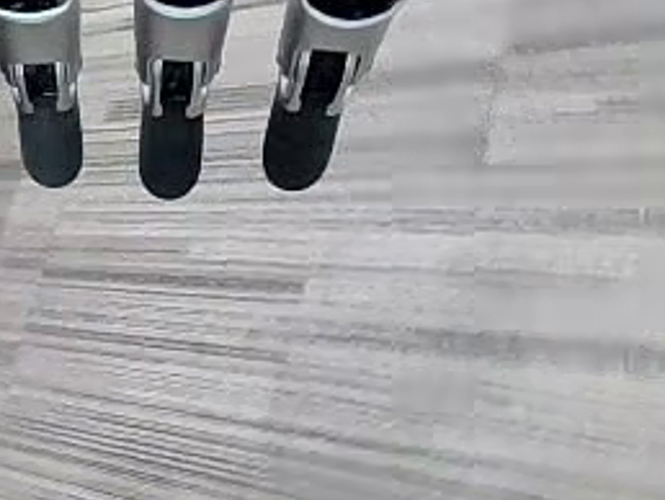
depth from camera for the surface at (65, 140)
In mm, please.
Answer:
Seen from the camera, the surface at (65, 140) lies at a depth of 172 mm.
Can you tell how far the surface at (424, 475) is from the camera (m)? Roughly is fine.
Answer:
In this image, the depth of the surface at (424, 475) is roughly 0.66 m.
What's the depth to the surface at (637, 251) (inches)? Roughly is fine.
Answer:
The camera is separated from the surface at (637, 251) by 27 in.
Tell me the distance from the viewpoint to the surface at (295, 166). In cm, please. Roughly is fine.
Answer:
The distance from the camera to the surface at (295, 166) is 18 cm.
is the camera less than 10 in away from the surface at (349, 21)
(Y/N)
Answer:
Y
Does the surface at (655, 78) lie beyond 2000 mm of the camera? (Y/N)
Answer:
N
